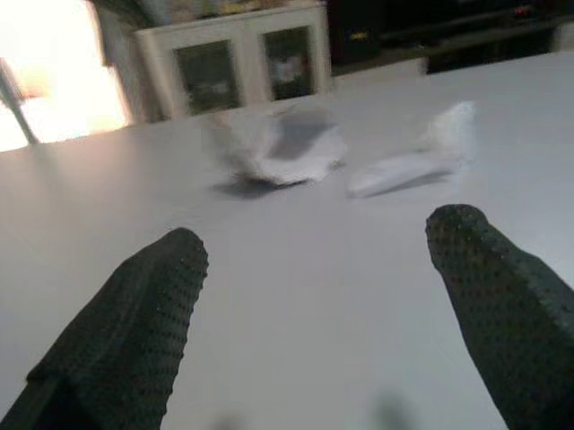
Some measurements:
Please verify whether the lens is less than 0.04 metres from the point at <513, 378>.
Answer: No.
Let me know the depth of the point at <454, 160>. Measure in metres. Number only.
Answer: 0.355
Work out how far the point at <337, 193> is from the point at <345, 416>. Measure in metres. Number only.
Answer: 0.216
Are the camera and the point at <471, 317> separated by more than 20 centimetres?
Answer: No.
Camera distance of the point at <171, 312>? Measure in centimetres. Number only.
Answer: 7.6
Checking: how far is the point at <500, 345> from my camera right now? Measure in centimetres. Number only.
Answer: 7.0
